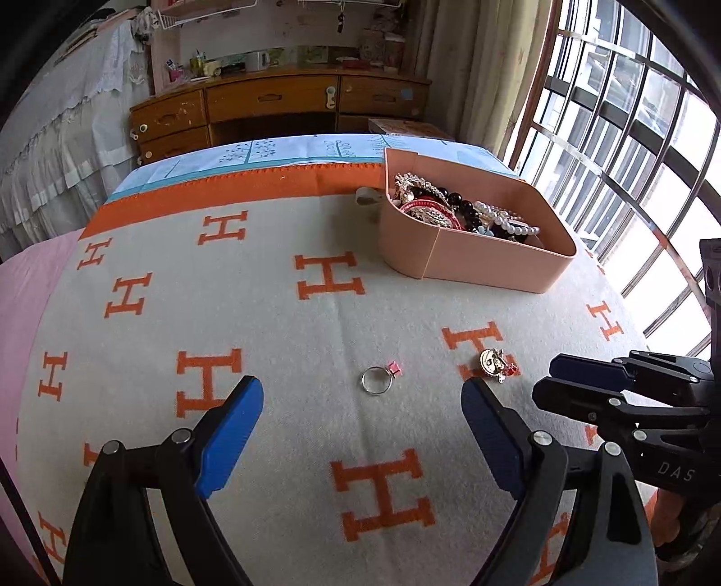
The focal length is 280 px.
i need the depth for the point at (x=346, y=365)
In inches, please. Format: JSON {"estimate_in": 6.2}
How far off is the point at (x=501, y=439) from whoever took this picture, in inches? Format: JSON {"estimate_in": 2.9}
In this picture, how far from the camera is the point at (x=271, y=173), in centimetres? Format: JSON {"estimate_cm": 28.8}
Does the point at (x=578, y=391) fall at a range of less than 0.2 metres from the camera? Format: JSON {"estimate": true}
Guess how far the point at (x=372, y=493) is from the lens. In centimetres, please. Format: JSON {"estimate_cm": 11.5}
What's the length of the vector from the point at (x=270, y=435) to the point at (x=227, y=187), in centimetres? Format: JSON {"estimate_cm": 26.5}
